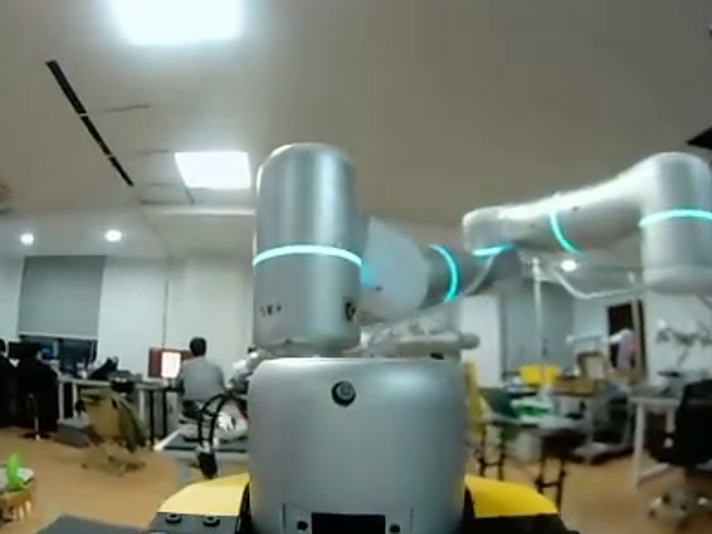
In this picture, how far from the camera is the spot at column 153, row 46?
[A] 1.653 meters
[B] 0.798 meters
A
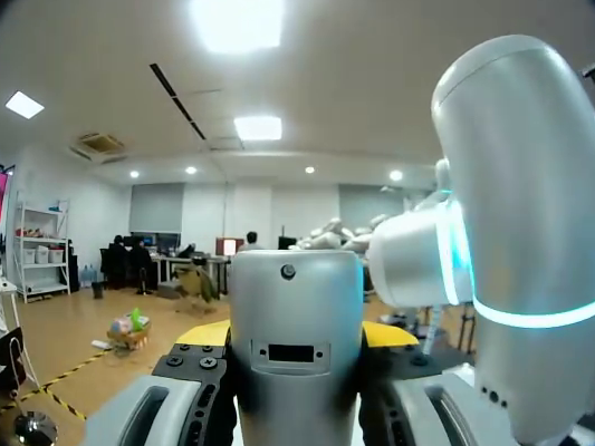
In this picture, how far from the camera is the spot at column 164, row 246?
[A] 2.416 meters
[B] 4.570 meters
B
